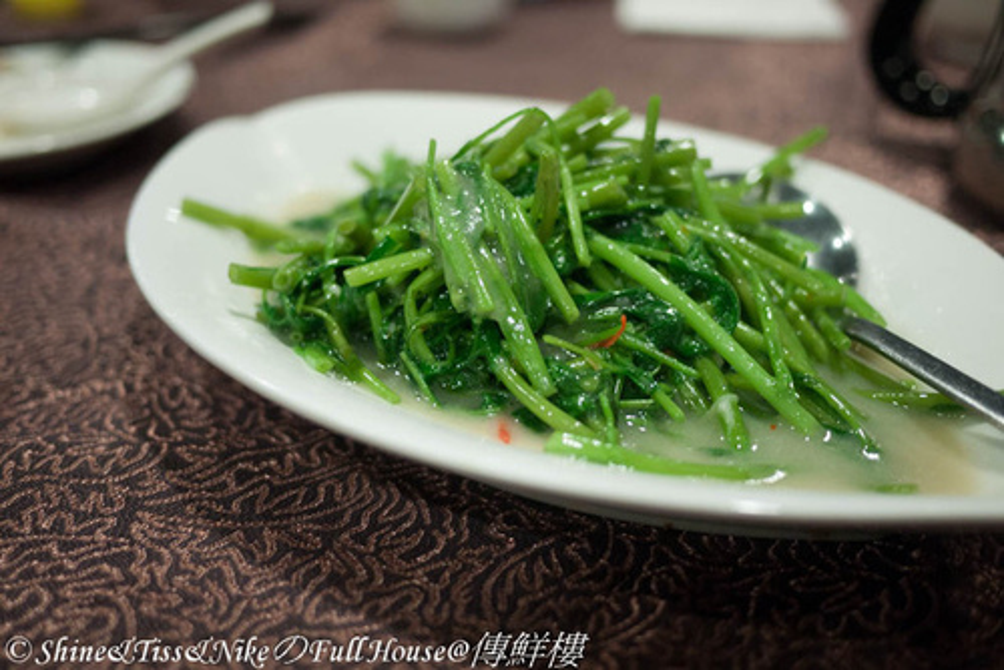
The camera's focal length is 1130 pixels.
<question>What is the distance between the camera and the stir-fried green vegetable at 569,289? Reply in plain English.</question>
<answer>12.6 in or so.</answer>
<question>Say which is more distant from the camera: the spot at pixel 645,382 or the spot at pixel 555,480. Reply in plain English.</question>
<answer>The spot at pixel 645,382 is further.</answer>
<question>Find the distance between the stir-fried green vegetable at 569,289 and the spot at pixel 157,528. Reply in plain English.</question>
<answer>About 5.0 in.</answer>
